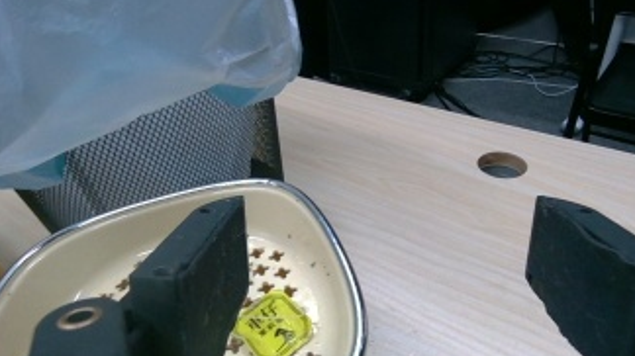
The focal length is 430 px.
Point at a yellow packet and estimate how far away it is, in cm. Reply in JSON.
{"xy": [273, 327], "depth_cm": 18.0}
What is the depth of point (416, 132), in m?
0.505
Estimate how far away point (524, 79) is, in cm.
202.2
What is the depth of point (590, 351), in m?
0.076
